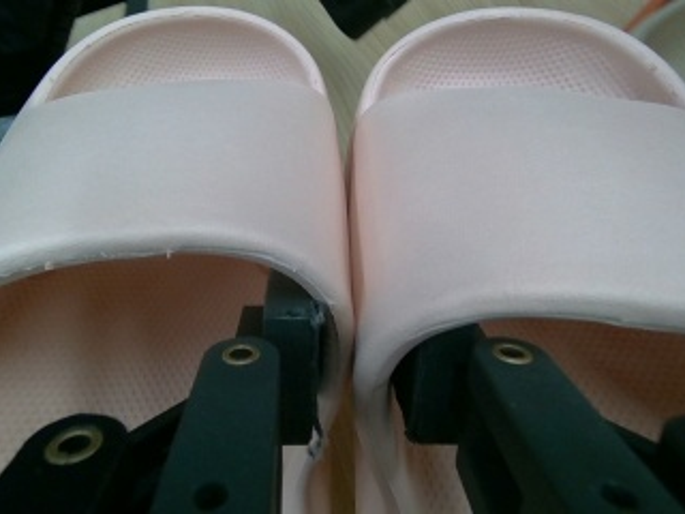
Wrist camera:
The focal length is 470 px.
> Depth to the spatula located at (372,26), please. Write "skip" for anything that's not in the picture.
skip
